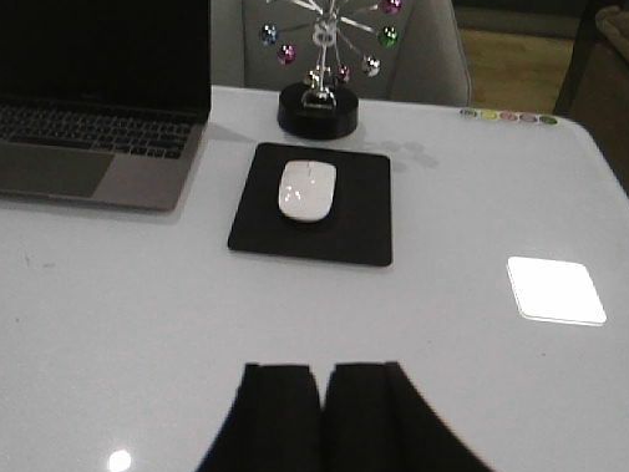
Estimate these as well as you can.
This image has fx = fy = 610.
Distance of pixel (152, 3) from the lens?
=> Approx. 73.0cm
Which object has the greater depth, pixel (602, 24) or pixel (172, 346)?
=> Pixel (602, 24)
Determine whether pixel (563, 366) is positioned at a distance of less than 100cm from the camera. Reply YES or NO.
=> YES
What distance separates pixel (228, 21) from pixel (152, 3)?
=> Approx. 24.7cm
